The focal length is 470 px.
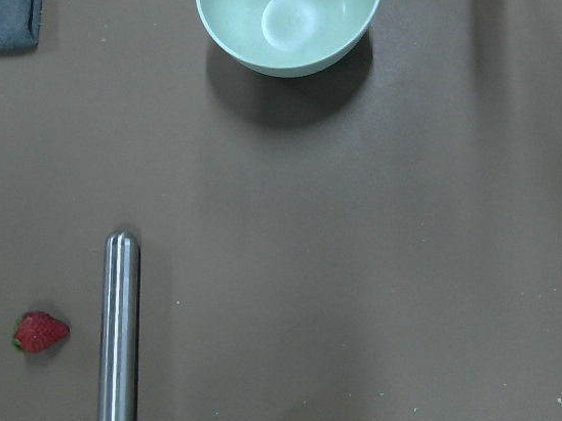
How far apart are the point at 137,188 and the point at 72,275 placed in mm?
86

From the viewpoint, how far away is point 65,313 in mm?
375

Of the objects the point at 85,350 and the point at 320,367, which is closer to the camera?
the point at 320,367

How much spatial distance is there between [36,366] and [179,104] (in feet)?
0.771

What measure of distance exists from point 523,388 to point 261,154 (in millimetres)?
253

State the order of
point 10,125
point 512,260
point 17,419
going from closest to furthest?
point 512,260
point 17,419
point 10,125

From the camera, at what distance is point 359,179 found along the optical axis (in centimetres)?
36.2

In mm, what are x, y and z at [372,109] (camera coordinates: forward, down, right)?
(369, -79, 72)

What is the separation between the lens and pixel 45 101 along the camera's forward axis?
40.7 cm

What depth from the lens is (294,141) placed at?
373 mm

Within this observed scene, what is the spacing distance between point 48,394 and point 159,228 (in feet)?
0.498

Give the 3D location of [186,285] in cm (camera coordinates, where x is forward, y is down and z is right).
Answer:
(36.6, 5.8, -7.3)

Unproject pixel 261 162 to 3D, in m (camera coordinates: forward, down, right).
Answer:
(0.374, -0.038, -0.016)

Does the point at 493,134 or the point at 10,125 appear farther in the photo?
the point at 10,125

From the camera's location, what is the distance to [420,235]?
34.9 centimetres

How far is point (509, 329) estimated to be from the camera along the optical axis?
0.331m

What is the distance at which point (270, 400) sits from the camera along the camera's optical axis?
34.4cm

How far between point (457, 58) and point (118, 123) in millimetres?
278

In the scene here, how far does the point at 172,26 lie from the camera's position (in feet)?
1.323

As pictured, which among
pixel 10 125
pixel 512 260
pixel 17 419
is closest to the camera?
pixel 512 260

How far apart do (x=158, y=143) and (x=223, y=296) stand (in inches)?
5.31

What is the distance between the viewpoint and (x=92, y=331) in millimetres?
369
